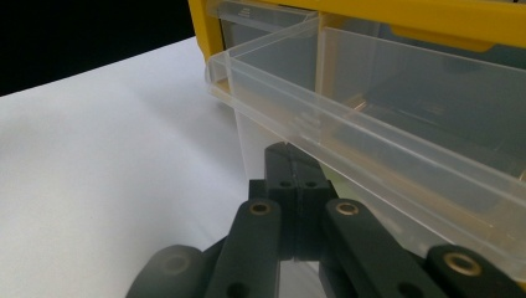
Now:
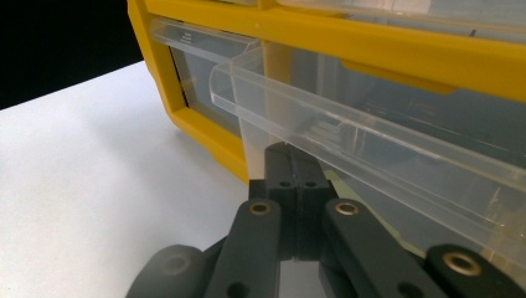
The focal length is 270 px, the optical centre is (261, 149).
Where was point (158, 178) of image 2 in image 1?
[204, 140]
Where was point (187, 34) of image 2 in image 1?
[246, 9]
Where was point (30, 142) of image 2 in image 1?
[87, 107]
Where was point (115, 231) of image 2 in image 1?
[172, 180]
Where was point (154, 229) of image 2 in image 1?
[205, 180]
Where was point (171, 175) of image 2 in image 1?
[217, 139]
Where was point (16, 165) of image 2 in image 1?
[78, 126]
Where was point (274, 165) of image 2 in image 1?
on the gripper
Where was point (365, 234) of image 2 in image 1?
on the gripper
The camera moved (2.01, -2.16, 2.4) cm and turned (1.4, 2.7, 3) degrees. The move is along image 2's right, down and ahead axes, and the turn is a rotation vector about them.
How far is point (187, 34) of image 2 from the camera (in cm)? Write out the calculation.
Same point in image 1: (246, 9)
Lens distortion: small
With the camera's turn undone = (246, 9) rotated by (-1.4, -2.7, -3) degrees = (226, 18)
Shift in x = 226 − 187 = 39 px
Pixels from centre = 226 − 261 = -35 px
Depth = (focal length × move right − pixels from centre × move ahead) / shift = (270 × 2.01 − (-35) × 2.4) / 39 = (542.7 − (-84)) / 39 = 626.7 / 39 = 16.1 cm
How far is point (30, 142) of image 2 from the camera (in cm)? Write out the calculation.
Same point in image 1: (87, 107)
Lens distortion: small
With the camera's turn undone = (87, 107) rotated by (-1.4, -2.7, -3) degrees = (67, 122)
Shift in x = 67 − 30 = 37 px
Pixels from centre = 67 − 261 = -194 px
Depth = (focal length × move right − pixels from centre × move ahead) / shift = (270 × 2.01 − (-194) × 2.4) / 37 = (542.7 − (-465.6)) / 37 = 1008.3 / 37 = 27.3 cm
